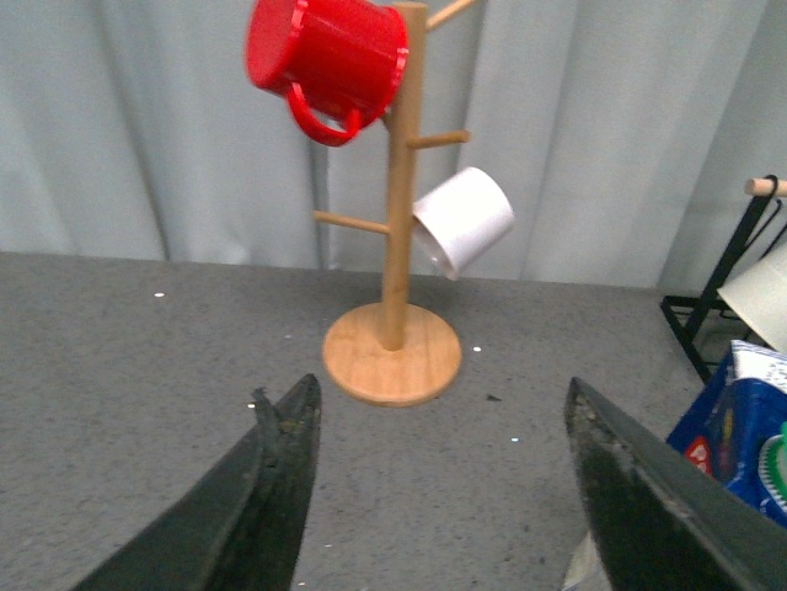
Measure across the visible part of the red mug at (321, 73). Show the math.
True size: about 8.7 cm
Edge pixels: (249, 73), (402, 73)
Size in pixels = 402 - 249 = 153 px
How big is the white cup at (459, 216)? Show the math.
True size: about 6.4 cm
Edge pixels: (433, 189), (488, 248)
Size in pixels = sqrt((488 - 433)^2 + (248 - 189)^2) = 81 px
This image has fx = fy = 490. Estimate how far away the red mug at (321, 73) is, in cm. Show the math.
Distance = focal length * true size / size in pixels = 490 * 8.7 / 153 = 27.9 cm
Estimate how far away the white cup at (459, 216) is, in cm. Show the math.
Distance = focal length * true size / size in pixels = 490 * 6.4 / 81 = 38.7 cm
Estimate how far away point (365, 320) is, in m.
0.491
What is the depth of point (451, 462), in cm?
38.0
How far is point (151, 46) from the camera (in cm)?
45.6
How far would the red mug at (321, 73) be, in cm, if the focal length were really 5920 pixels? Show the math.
Distance = focal length * true size / size in pixels = 5920 * 8.7 / 153 = 336.6 cm
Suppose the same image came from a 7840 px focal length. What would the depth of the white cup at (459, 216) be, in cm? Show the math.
Distance = focal length * true size / size in pixels = 7840 * 6.4 / 81 = 619.5 cm
